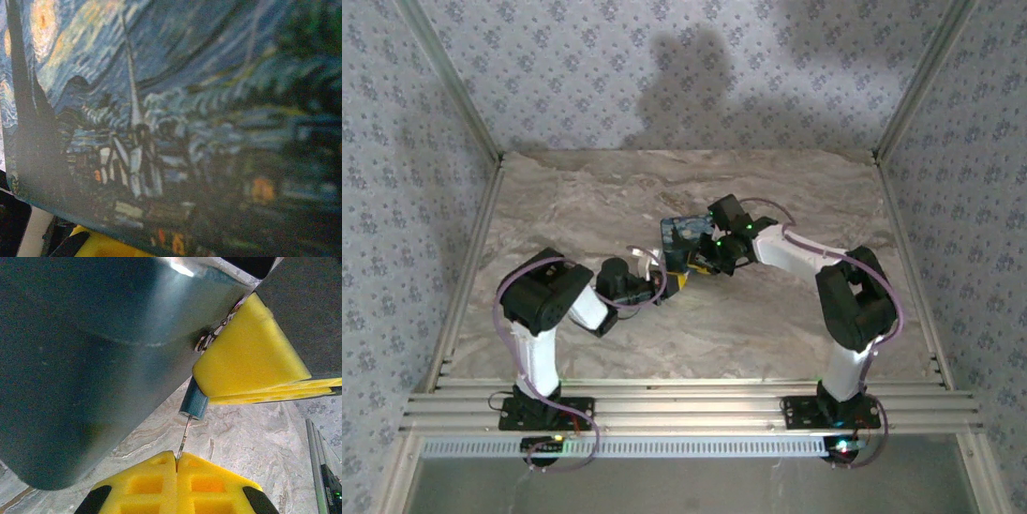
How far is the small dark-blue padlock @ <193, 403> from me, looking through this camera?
87mm
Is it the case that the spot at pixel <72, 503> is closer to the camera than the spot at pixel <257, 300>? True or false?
False
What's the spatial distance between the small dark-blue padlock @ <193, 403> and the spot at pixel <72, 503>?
75mm
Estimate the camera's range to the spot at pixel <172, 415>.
183mm
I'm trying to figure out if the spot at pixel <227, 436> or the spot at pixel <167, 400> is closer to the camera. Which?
The spot at pixel <167, 400>
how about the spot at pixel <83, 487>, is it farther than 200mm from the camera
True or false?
False
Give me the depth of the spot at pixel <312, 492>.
326mm
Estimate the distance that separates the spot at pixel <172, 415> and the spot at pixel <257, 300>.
135mm
